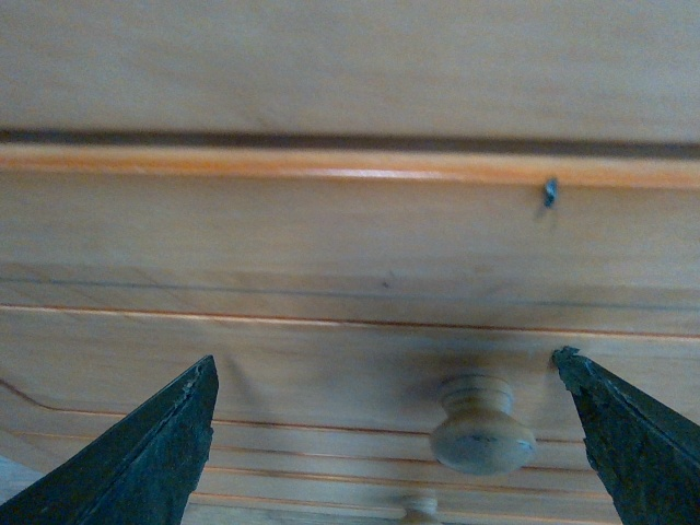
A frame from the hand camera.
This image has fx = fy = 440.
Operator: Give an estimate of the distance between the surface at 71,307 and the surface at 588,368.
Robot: 4.4 inches.
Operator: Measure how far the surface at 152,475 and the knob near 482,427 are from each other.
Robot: 2.7 inches.
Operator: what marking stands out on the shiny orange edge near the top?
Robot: There's a small dark blue spot on its right side.
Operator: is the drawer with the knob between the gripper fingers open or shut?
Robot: It looks shut.
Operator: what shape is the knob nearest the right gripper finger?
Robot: It's rounded at the end with a narrower neck behind.
